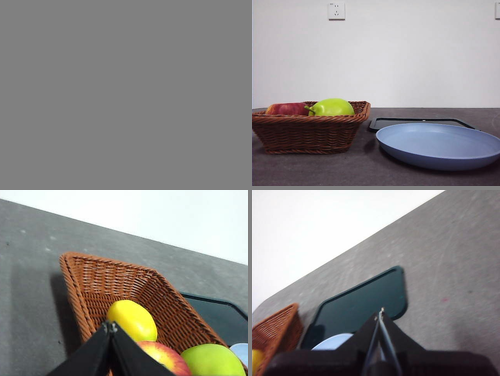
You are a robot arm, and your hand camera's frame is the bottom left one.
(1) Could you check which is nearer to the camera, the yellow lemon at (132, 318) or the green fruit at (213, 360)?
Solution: the green fruit
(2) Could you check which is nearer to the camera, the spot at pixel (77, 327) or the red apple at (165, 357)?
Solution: the red apple at (165, 357)
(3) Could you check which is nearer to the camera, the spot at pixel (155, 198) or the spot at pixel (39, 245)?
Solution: the spot at pixel (39, 245)
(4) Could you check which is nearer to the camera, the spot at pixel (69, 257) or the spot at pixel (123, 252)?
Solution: the spot at pixel (69, 257)
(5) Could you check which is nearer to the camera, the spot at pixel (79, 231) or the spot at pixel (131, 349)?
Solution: the spot at pixel (131, 349)
